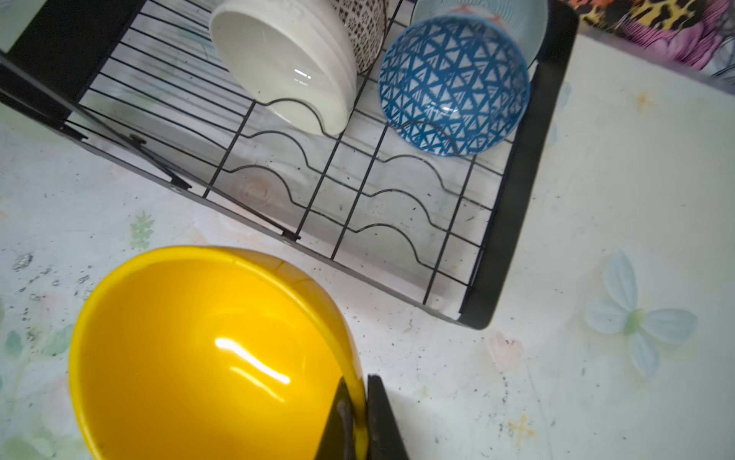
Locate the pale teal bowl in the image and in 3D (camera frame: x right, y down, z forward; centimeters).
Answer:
[528, 23], at (13.4, -16.3, 20.5)

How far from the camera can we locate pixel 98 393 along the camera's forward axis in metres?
0.099

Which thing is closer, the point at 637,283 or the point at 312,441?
the point at 312,441

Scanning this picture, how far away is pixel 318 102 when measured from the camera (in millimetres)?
240

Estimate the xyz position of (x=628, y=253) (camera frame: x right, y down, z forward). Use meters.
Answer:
(0.281, 0.009, 0.269)

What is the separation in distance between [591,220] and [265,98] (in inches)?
13.89

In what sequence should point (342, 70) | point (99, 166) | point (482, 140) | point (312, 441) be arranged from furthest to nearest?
point (99, 166)
point (482, 140)
point (342, 70)
point (312, 441)

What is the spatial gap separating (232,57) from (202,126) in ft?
0.281

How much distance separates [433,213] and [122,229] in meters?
0.304

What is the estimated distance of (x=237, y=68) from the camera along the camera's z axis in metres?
0.218

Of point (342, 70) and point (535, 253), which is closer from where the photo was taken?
point (342, 70)

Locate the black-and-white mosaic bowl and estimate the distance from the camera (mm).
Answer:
[365,28], 208 mm

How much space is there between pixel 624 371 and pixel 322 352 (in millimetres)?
314

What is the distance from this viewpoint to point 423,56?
22.9cm

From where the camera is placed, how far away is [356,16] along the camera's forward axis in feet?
0.649

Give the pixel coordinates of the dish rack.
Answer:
(512,199)

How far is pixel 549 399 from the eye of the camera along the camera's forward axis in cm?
24.2

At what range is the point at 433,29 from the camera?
0.205 meters

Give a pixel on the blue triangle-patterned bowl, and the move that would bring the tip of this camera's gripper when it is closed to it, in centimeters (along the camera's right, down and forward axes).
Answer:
[454,87], offset (9.0, -18.9, 15.0)

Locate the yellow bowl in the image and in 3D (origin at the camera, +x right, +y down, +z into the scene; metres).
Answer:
[206, 358], at (-0.074, 0.051, 0.123)

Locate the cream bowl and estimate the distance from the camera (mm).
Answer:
(286,67), 227 mm

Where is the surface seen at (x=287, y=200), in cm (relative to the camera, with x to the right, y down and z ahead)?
(-7.2, -4.0, 25.4)

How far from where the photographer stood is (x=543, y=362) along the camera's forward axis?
0.811ft
